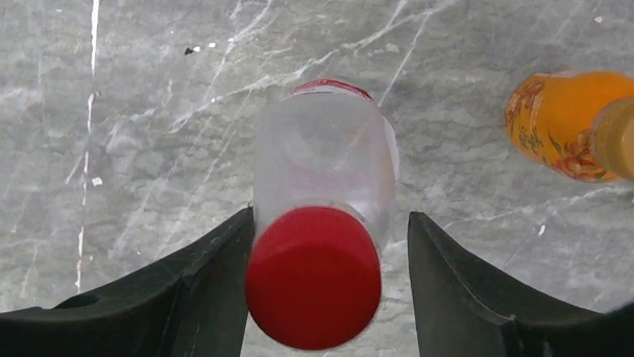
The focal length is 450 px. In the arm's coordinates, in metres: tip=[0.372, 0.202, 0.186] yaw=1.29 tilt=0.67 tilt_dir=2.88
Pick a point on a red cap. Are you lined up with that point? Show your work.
Red cap: at (314, 266)
Where the gripper would land if lowered straight down: (331, 219)
Gap right in the image: about -0.001 m
Gap up in the image: about 0.007 m, after correcting for the viewing angle (in raw pixels, the point is below the landing spot)
Image right, in the arm's axes = (cos(yaw), sin(yaw)) = (cos(1.29), sin(1.29)) = (0.277, 0.961)
Image up, in the arm's axes = (-sin(yaw), cos(yaw)) = (-0.961, 0.277)
Move = gap right * image right + gap up * image up = -0.001 * (0.277, 0.961) + 0.007 * (-0.961, 0.277) = (-0.007, 0.001) m
Goal = tip + move = (0.372, 0.202) + (-0.007, 0.001) = (0.365, 0.203) m
Distance to move = sqrt((-0.007)^2 + 0.001^2) = 0.007 m
Lined up (within 0.02 m)? 0.007 < 0.02, so yes
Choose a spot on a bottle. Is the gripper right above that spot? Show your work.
Bottle: at (590, 125)
Where the gripper would land if lowered straight down: (331, 219)
Gap right in the image: about 0.126 m
Gap up in the image: about 0.021 m
Image right, in the arm's axes = (cos(yaw), sin(yaw)) = (cos(1.29), sin(1.29)) = (0.277, 0.961)
Image up, in the arm's axes = (-sin(yaw), cos(yaw)) = (-0.961, 0.277)
Move = gap right * image right + gap up * image up = 0.126 * (0.277, 0.961) + 0.021 * (-0.961, 0.277) = (0.015, 0.127) m
Goal = tip + move = (0.372, 0.202) + (0.015, 0.127) = (0.387, 0.329) m
Distance to move = sqrt(0.015^2 + 0.127^2) = 0.128 m
Lined up (within 0.02 m)? 0.128 >= 0.02, so no
